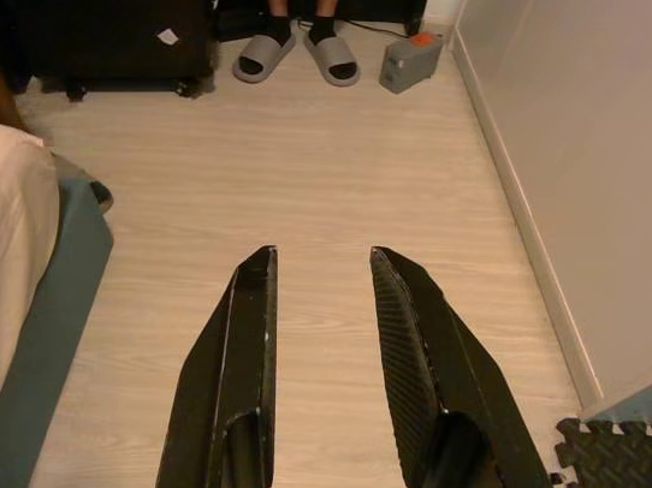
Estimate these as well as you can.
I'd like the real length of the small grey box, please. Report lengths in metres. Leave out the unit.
0.2
